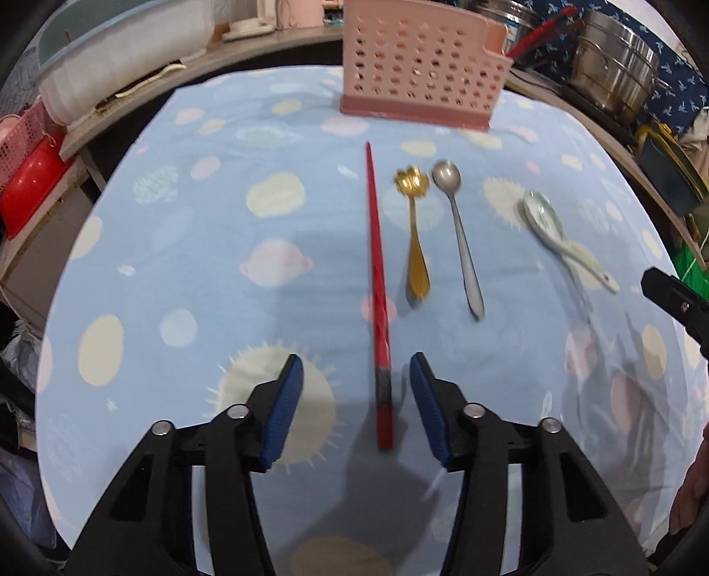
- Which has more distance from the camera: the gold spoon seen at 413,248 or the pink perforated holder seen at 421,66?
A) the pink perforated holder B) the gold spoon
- A)
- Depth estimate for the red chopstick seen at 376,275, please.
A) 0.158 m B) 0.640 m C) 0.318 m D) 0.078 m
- A)
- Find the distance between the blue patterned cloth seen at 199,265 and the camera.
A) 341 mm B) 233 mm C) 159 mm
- C)
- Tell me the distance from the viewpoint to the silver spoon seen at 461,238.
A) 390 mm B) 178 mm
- B)
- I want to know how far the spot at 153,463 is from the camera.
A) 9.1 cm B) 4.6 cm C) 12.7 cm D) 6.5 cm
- B)
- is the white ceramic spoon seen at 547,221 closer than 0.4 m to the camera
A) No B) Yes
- B)
